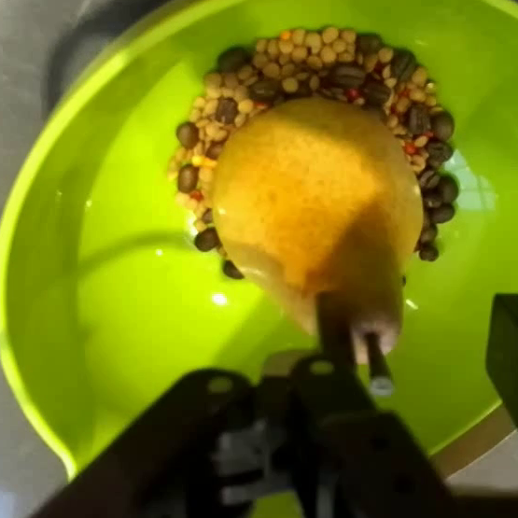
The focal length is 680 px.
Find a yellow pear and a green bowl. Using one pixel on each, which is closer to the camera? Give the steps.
Yellow pear: pixel (315, 196), depth ≈ 19.5 cm
Green bowl: pixel (120, 311), depth ≈ 25.3 cm
Compare the depths: 19.5 < 25.3
Closer to the camera: yellow pear
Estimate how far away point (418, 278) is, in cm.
28.4
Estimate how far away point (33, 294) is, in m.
0.20
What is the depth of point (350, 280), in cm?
18.4
